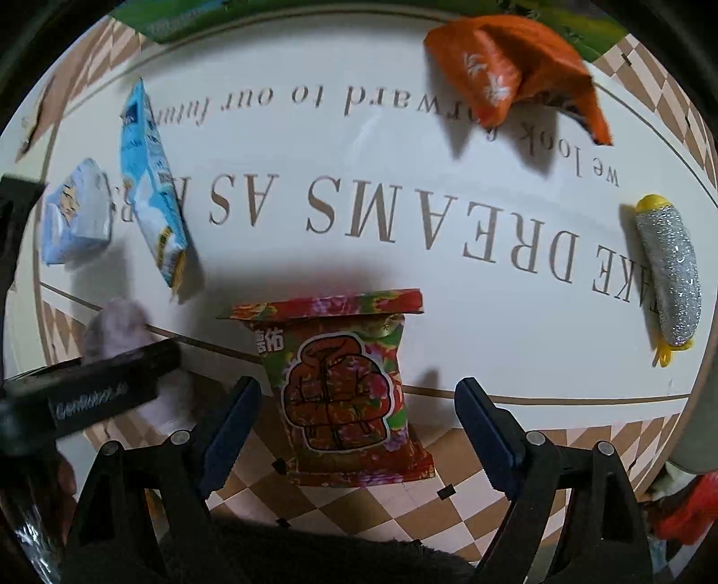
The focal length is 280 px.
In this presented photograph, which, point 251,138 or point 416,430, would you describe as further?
point 416,430

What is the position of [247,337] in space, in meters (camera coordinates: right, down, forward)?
(-0.062, 0.018, 0.149)

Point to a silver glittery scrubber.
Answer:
(671,270)

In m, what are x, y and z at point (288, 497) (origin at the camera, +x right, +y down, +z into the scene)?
(-0.055, 0.155, 0.179)

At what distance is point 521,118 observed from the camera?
104mm

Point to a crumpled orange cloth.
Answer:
(515, 71)

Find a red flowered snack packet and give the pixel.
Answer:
(346, 385)

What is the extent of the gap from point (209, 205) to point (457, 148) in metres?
0.14

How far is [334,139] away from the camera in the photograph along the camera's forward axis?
0.12m

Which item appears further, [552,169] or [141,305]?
[141,305]

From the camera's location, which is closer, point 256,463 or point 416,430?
point 416,430

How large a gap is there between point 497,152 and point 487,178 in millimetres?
17

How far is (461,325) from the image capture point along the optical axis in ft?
0.44

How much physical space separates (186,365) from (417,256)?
0.16m

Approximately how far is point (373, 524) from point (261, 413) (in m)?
0.14

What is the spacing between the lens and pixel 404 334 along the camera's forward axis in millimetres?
137

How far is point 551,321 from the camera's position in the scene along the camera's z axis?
127mm

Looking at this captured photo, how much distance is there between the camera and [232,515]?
0.653ft

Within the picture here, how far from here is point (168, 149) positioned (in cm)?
12.9

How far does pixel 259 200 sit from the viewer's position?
0.431 feet
